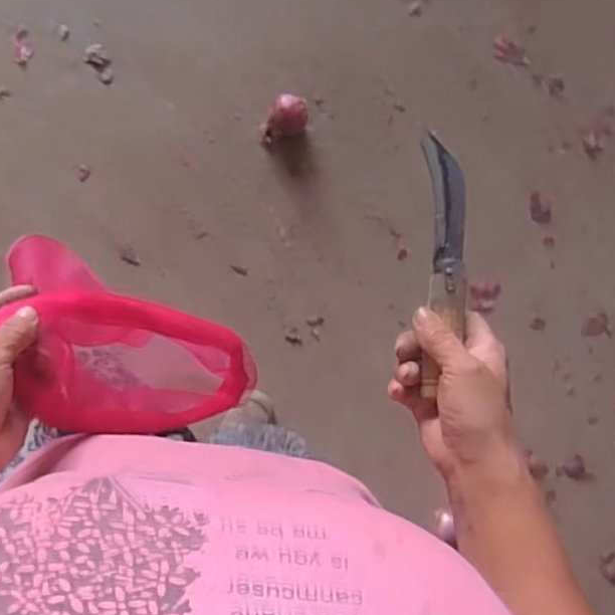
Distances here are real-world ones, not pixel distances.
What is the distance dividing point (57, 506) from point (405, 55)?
1359mm

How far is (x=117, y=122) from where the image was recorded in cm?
135.6

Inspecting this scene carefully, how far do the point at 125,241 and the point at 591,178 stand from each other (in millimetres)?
980

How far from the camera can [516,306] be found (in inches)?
58.26

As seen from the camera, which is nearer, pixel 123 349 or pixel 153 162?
pixel 123 349

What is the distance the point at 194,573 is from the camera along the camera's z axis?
0.793 feet

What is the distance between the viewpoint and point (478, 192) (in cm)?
146.9

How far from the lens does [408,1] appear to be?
1434 mm

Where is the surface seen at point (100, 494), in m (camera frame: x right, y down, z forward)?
(-0.086, 0.078, 0.265)

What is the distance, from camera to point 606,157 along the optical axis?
1.508 meters

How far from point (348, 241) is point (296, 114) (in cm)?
27.4

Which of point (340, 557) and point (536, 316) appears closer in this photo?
point (340, 557)

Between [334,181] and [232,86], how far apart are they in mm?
279

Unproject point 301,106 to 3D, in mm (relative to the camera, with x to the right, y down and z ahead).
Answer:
(-18, -393, 1367)

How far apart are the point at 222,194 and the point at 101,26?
40.3cm

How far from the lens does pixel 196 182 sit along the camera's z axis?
138.5 centimetres

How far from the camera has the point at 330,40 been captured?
142.3 centimetres

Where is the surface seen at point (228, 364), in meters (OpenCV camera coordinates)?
(-0.092, 0.066, 0.758)

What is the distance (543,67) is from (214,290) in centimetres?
81.6

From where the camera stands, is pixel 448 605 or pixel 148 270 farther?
pixel 148 270

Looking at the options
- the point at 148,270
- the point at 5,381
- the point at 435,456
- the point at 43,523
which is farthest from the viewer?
the point at 148,270

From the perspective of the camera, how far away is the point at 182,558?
0.247 metres

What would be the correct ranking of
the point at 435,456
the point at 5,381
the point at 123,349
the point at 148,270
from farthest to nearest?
1. the point at 148,270
2. the point at 123,349
3. the point at 435,456
4. the point at 5,381
